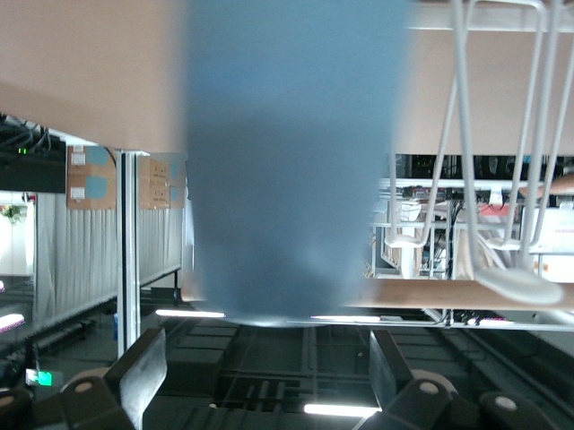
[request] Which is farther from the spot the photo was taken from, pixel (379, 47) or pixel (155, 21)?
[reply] pixel (155, 21)
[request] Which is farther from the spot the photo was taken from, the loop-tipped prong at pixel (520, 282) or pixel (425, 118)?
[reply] pixel (425, 118)
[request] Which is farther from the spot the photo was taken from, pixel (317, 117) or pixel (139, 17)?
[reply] pixel (139, 17)
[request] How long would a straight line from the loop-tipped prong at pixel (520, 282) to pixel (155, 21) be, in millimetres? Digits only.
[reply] 273
